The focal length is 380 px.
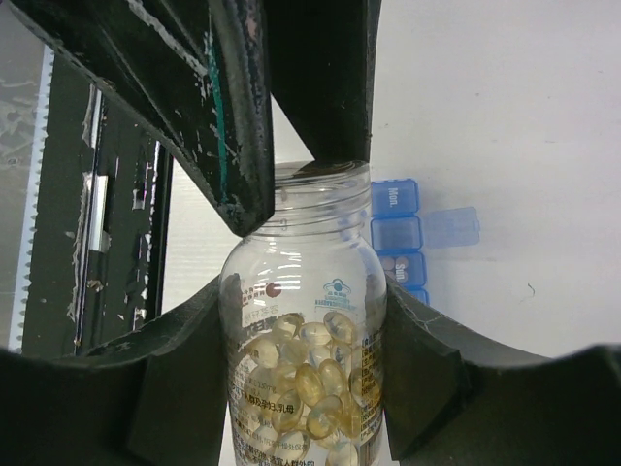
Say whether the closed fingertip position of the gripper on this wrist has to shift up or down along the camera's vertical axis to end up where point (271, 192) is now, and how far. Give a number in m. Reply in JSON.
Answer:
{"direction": "up", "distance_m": 0.026}

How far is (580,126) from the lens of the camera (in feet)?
1.009

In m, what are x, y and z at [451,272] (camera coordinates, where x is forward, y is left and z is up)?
(0.304, -0.114, -0.031)

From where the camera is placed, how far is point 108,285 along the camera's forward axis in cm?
33.2

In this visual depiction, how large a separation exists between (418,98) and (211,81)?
0.955 feet

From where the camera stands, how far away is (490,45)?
1.063ft

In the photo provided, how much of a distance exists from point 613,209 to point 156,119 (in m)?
0.348

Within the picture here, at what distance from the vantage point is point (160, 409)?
66 mm

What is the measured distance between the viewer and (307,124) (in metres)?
0.101

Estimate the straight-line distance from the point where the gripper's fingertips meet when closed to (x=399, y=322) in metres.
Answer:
0.057

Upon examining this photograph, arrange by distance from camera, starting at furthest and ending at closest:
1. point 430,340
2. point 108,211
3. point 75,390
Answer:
1. point 108,211
2. point 430,340
3. point 75,390

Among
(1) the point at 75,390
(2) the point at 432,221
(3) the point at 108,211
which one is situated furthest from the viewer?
(3) the point at 108,211

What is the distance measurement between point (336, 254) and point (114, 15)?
7.3 centimetres

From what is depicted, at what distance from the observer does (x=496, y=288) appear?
299mm

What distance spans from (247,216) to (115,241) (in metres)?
0.300

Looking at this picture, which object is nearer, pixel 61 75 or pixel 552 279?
pixel 552 279

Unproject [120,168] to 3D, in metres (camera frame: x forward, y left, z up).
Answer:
(0.345, 0.174, 0.060)

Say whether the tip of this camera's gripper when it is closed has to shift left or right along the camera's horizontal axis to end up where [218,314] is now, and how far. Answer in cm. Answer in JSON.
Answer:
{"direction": "left", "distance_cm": 2.5}

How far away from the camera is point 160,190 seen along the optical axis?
34.0 cm

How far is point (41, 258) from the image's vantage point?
340 millimetres

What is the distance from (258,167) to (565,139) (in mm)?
325

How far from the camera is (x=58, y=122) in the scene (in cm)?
35.6

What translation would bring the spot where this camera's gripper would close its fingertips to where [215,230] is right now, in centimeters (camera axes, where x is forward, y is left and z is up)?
(18.1, 8.1, 2.0)

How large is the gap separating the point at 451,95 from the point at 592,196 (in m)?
0.139

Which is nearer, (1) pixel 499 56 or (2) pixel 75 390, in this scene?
(2) pixel 75 390

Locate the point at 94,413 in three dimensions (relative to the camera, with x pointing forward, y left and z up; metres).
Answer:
(0.052, 0.030, -0.025)

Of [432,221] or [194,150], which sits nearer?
[194,150]
